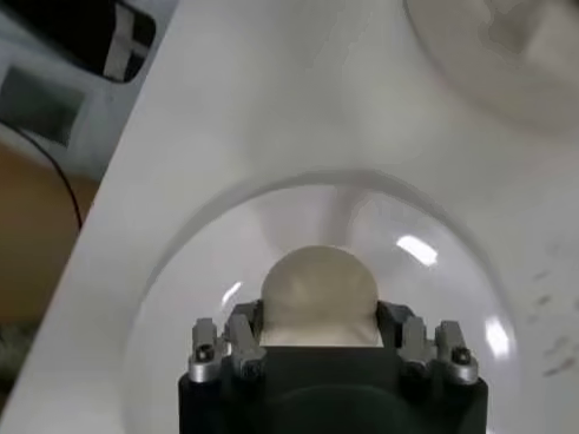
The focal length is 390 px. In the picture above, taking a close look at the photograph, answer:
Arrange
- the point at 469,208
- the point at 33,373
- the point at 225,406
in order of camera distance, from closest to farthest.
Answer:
the point at 225,406, the point at 33,373, the point at 469,208

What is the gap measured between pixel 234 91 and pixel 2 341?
3.142 ft

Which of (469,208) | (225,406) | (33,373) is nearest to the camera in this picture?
(225,406)

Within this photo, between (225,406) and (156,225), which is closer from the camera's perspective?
(225,406)

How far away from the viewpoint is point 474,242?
35.8 cm

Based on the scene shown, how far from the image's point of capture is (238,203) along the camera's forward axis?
0.343 m

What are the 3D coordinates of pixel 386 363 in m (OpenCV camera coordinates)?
(0.039, 0.060, 0.157)

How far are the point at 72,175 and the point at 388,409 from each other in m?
0.945

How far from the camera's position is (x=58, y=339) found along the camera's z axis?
0.320 m

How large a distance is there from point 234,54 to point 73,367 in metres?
0.299

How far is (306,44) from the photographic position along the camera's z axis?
36.5cm

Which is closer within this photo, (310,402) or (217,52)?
(310,402)

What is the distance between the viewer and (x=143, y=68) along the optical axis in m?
0.864

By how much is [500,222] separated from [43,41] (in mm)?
862

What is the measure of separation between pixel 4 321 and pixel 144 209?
999 millimetres

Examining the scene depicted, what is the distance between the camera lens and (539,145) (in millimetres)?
372

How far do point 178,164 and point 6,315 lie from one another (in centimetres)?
101.8

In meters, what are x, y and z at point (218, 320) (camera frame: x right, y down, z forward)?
(-0.059, 0.086, 0.328)

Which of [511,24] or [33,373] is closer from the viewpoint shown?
[33,373]

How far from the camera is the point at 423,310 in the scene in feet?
1.111

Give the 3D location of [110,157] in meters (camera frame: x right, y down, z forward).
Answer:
(-0.387, -0.129, 0.856)

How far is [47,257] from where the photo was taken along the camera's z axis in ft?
3.535

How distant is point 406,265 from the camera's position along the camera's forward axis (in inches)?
13.27
